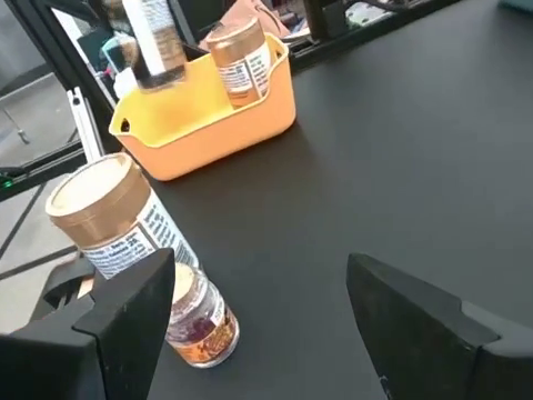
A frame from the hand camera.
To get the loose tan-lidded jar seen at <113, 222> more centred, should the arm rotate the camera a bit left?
Yes.
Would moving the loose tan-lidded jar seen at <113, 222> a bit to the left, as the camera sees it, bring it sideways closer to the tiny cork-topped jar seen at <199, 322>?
No.
